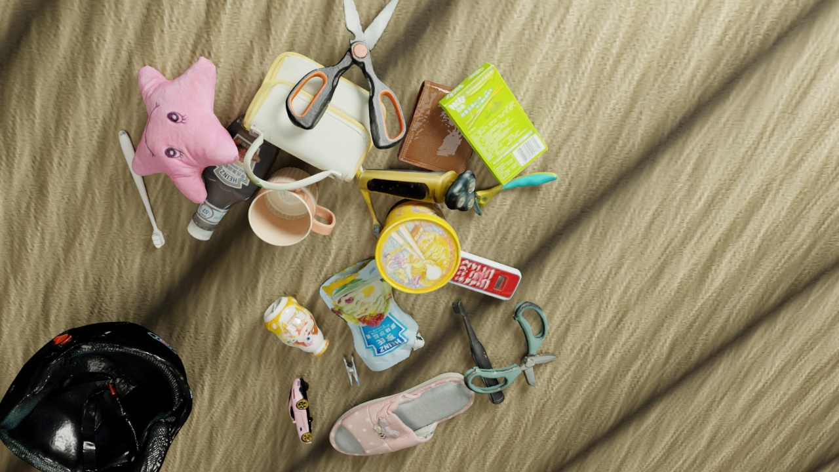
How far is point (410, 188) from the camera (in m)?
0.818
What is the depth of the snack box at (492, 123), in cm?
83.3
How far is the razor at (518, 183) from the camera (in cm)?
89.1
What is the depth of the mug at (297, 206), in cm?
84.9
